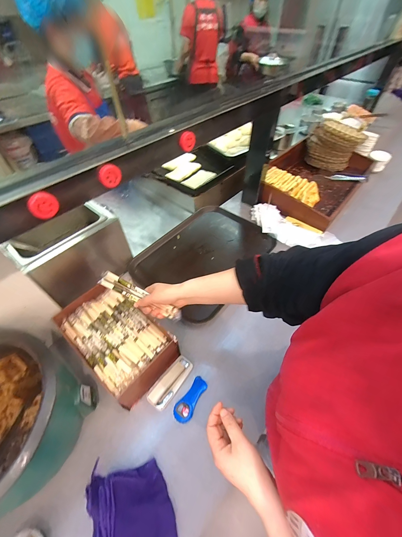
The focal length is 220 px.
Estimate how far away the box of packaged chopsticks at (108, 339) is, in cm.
60.1
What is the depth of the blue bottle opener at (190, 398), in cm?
54.8
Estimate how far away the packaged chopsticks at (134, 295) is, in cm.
52.8
